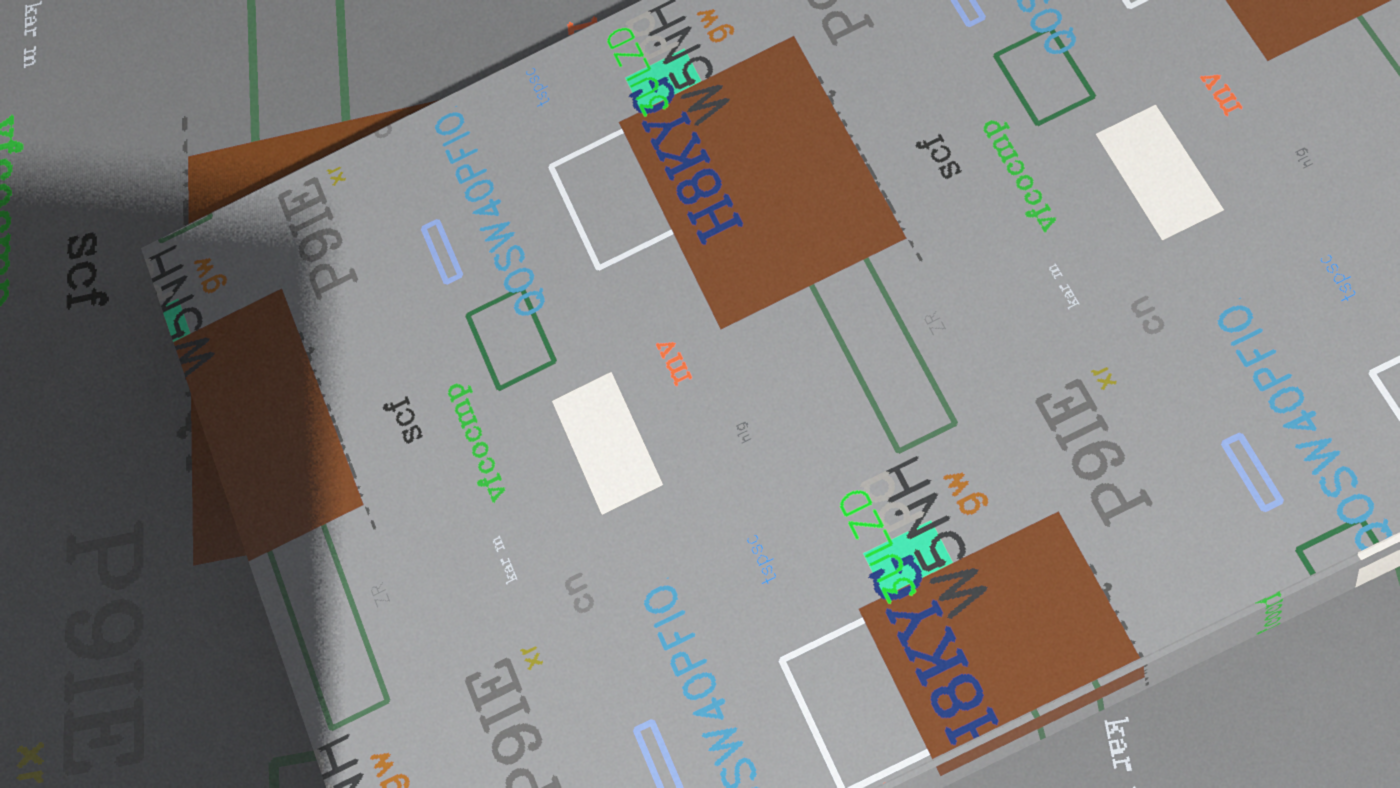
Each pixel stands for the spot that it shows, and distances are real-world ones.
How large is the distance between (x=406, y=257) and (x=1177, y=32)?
0.143 m

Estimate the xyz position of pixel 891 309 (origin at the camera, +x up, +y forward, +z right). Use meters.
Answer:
(0.014, 0.359, 0.033)

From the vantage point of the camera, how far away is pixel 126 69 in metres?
0.435

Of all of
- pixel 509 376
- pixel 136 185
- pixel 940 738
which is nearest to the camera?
pixel 940 738

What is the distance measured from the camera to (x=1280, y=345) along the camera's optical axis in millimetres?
342

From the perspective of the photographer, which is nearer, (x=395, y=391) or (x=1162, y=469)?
(x=1162, y=469)

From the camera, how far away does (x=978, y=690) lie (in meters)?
0.330

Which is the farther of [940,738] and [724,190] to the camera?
[724,190]

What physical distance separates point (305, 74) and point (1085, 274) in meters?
0.167

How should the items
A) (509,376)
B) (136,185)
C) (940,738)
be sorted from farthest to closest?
1. (136,185)
2. (509,376)
3. (940,738)

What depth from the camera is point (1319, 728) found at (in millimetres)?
330

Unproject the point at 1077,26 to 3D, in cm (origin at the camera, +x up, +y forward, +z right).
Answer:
(6.5, 37.4, 6.7)

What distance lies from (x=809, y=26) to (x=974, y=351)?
2.89 inches

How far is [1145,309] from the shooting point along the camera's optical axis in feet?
1.146

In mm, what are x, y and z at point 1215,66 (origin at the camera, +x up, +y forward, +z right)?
(57, 365, 89)

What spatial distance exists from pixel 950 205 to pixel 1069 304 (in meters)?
0.028

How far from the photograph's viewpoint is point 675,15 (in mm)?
393

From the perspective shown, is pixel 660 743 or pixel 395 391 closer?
pixel 660 743

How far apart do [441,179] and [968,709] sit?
140 millimetres

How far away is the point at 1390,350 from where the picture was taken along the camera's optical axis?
337 millimetres

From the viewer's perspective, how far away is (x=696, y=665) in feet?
1.120

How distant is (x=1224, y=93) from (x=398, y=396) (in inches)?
6.03

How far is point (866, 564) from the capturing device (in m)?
0.342
